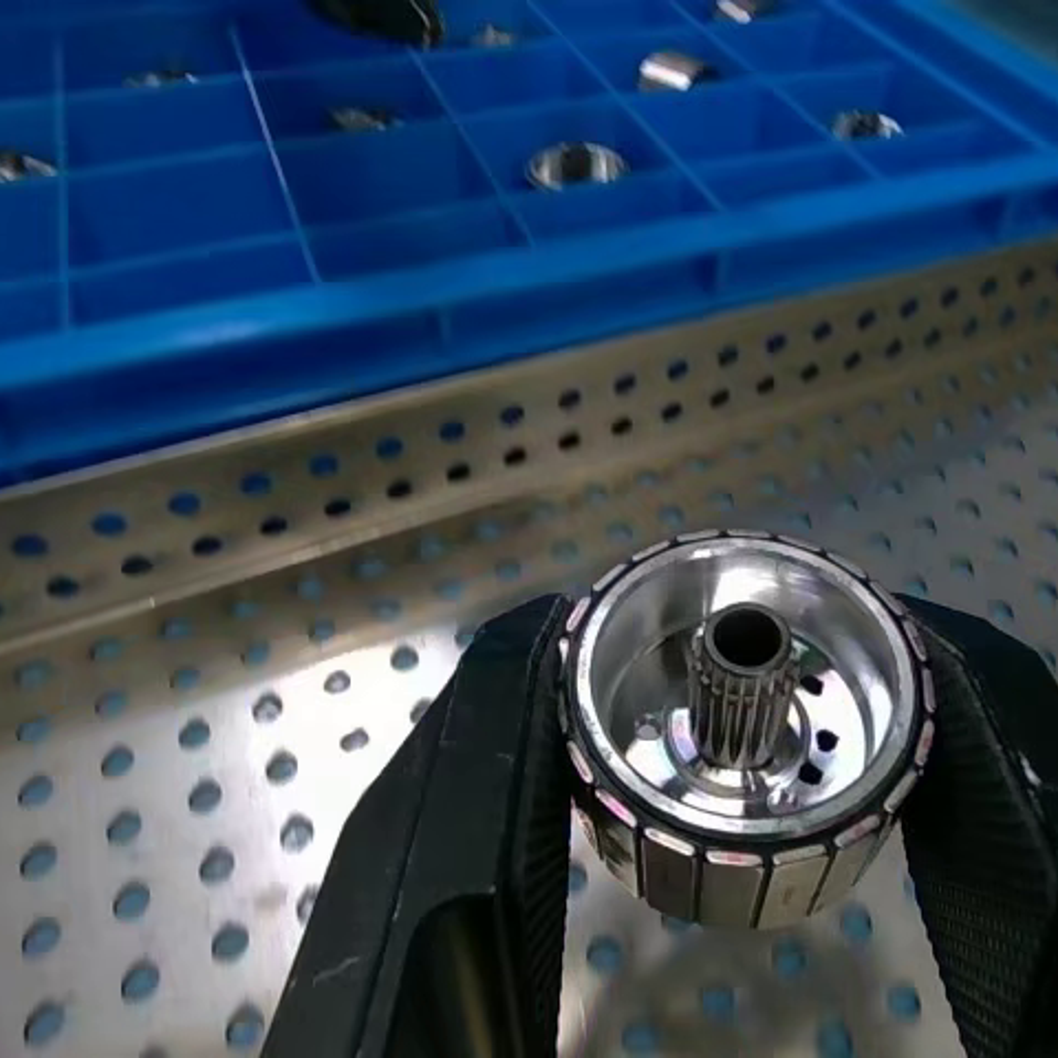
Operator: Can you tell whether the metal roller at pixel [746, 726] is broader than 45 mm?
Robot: No.
